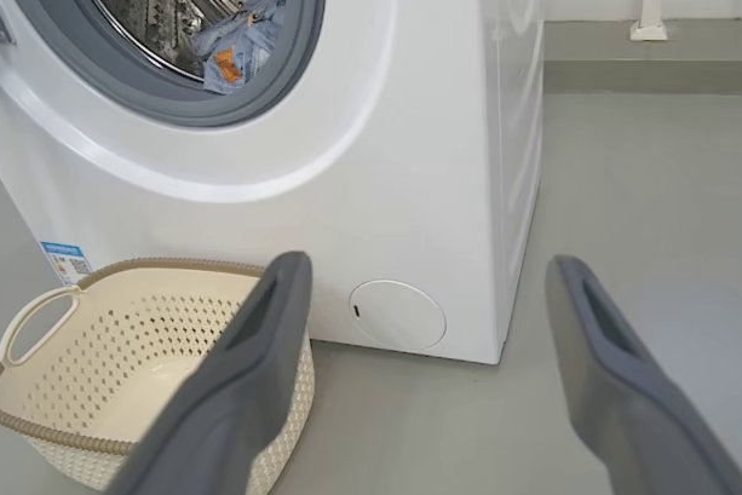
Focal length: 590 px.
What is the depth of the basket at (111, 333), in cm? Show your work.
Actual span ≈ 22.7 cm
Edge pixels: (29, 442), (168, 259)
Span in pixels = √((168 - 29)² + (442 - 259)²) = 230 px
Distance from the camera = focal length × actual span / span in pixels = 590 × 22.7 / 230 = 58.2 cm
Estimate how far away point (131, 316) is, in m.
0.67
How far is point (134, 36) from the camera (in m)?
0.63
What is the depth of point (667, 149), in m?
0.99
